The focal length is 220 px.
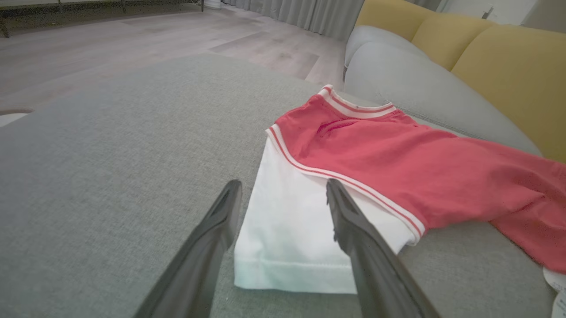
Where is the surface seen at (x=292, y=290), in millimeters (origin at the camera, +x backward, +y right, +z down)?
(-135, 6, 77)

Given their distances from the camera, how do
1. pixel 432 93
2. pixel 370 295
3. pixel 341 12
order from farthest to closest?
pixel 341 12
pixel 432 93
pixel 370 295

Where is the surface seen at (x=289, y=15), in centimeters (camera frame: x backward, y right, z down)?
(-326.4, 10.4, -235.5)

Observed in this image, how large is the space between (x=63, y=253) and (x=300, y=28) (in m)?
3.85

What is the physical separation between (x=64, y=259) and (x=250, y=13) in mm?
3913

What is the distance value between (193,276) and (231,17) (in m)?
3.22

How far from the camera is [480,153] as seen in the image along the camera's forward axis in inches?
8.46

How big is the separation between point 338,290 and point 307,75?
5.624ft

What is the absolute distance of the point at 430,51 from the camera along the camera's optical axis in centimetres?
172.0

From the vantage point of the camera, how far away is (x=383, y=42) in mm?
1392

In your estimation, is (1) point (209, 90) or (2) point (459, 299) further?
(1) point (209, 90)

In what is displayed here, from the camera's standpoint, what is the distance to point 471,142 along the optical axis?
0.797 ft

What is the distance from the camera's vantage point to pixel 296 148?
8.29 inches

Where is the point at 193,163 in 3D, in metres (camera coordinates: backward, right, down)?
(-0.190, -0.079, -0.004)

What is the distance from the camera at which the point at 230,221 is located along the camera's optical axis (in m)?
0.08

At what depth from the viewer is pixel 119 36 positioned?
1348 mm

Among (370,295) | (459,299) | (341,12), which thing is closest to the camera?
(370,295)

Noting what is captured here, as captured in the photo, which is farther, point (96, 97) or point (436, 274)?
point (96, 97)

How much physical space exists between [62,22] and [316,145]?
2.06m

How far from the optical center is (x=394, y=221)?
0.17 metres

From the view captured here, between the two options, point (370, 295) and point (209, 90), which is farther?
point (209, 90)

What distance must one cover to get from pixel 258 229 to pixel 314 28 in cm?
386.5

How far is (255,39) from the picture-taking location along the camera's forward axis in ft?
6.84
